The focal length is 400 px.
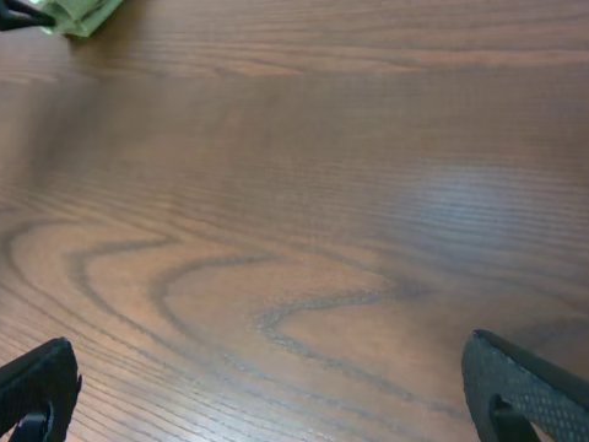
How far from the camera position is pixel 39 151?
42.8 cm

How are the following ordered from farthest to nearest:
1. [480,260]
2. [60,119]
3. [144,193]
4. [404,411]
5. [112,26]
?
[112,26], [60,119], [144,193], [480,260], [404,411]

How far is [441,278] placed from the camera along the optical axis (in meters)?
0.251

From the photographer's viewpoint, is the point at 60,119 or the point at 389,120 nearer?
the point at 389,120

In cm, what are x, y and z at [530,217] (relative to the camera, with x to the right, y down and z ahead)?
(14.3, -0.2, 25.3)

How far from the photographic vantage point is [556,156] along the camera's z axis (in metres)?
0.266

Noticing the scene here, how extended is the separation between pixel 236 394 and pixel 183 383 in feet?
0.132

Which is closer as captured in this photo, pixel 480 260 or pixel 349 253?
pixel 480 260

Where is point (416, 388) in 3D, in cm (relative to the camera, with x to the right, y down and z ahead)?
(6.7, 9.3, 22.8)

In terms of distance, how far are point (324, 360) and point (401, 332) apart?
50mm

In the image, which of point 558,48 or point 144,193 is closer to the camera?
point 558,48

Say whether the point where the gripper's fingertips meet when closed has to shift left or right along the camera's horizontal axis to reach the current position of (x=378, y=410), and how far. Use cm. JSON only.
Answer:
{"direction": "right", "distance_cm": 5.5}

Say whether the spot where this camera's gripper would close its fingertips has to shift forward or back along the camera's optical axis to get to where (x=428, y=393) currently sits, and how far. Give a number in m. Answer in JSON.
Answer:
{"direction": "forward", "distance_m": 0.131}

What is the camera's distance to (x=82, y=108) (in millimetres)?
441

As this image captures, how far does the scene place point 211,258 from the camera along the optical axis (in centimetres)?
30.3

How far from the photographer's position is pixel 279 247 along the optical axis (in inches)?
11.46

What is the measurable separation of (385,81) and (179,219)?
0.671 ft

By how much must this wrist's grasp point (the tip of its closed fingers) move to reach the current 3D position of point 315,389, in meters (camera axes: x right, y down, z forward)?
(0.021, 0.067, 0.147)

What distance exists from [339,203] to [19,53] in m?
0.562

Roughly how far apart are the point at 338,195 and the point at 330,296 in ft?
0.249

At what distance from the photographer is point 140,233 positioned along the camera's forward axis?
13.12 inches

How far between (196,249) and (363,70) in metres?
0.206

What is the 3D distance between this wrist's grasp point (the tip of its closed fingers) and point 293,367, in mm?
166

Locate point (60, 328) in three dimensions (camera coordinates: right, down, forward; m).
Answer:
(-0.193, 0.089, 0.313)

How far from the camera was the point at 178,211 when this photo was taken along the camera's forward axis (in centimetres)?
33.2

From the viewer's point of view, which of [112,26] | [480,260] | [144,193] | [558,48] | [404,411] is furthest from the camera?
[112,26]

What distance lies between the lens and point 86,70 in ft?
1.558
